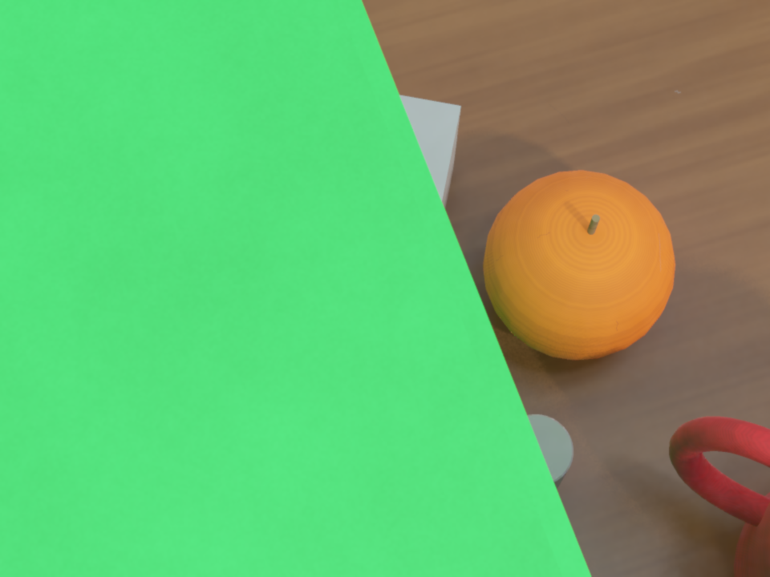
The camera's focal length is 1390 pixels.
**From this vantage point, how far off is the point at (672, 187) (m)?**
Close to 0.50 m.

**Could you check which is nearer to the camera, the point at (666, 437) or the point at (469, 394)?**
the point at (469, 394)

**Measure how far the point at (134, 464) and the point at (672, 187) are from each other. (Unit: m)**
It comes to 0.33 m.

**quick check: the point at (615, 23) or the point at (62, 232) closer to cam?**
Should be the point at (62, 232).

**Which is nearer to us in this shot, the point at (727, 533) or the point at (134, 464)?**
Going with the point at (134, 464).

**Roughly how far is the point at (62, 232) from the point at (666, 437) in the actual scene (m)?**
Approximately 0.29 m.

